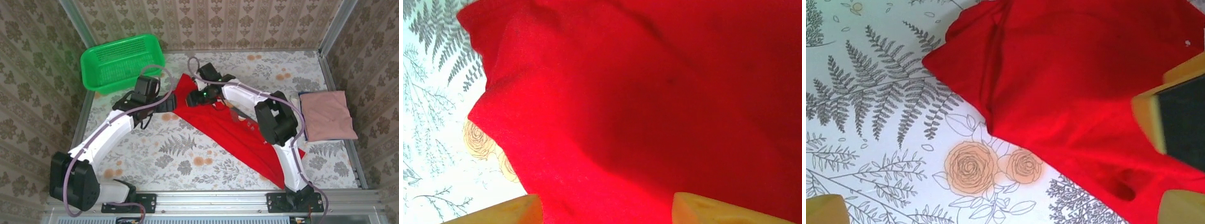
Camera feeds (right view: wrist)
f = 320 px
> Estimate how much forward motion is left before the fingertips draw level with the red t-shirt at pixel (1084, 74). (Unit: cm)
15.9
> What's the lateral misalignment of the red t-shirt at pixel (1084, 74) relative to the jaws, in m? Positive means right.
0.066
